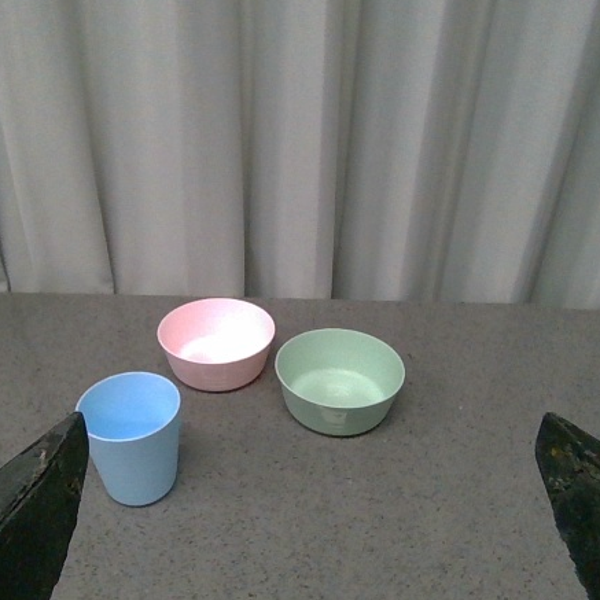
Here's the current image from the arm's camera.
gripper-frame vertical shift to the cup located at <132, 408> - Down: 9.0 inches.
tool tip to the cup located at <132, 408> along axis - 10.6 inches.
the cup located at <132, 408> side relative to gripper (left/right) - Left.
